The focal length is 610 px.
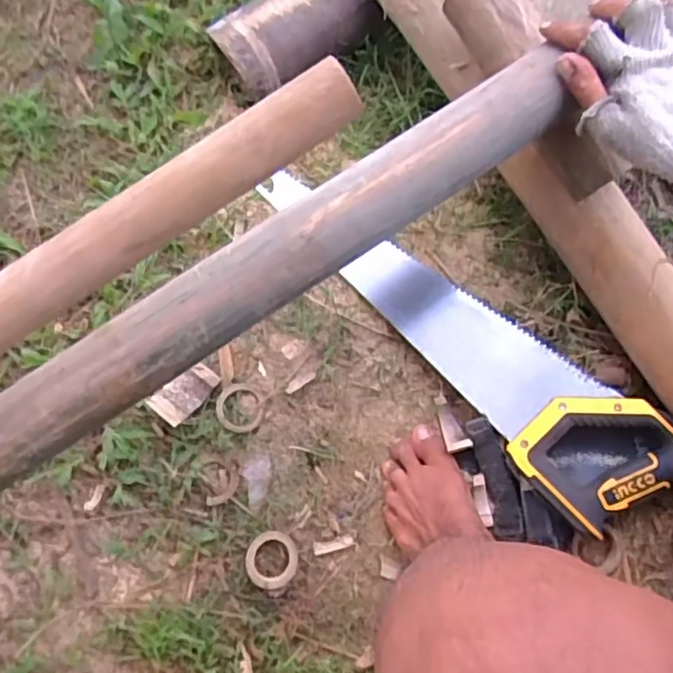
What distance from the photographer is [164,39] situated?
74.3cm

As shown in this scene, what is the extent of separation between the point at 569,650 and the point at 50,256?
0.35m

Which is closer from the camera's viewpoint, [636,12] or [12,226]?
[636,12]

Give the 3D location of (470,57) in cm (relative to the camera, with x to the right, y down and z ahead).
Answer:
(13.6, -28.3, 60.4)

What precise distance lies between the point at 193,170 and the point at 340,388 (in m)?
0.36

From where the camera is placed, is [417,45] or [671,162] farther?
[417,45]

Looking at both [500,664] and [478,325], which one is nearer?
[500,664]

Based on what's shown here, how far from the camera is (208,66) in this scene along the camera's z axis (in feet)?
2.48

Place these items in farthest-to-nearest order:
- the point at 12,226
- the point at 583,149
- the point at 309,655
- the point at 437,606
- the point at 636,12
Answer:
the point at 12,226 > the point at 309,655 > the point at 583,149 > the point at 636,12 > the point at 437,606

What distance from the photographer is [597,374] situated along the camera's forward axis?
0.66 m

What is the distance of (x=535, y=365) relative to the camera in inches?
25.13

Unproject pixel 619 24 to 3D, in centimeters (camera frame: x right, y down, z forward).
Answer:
(21.9, -24.1, 45.3)

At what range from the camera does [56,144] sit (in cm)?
75.3

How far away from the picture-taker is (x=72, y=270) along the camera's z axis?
0.39 metres

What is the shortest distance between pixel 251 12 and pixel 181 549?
23.39 inches

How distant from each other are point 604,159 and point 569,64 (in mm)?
110

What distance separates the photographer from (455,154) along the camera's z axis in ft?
1.55

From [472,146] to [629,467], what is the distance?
0.36 m

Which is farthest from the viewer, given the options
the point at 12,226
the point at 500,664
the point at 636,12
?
the point at 12,226

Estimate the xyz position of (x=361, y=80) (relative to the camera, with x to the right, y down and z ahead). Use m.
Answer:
(0.032, -0.319, 0.752)

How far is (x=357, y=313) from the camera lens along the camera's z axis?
68.5cm

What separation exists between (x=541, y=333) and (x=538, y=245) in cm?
10.3

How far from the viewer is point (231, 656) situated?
63.3 centimetres
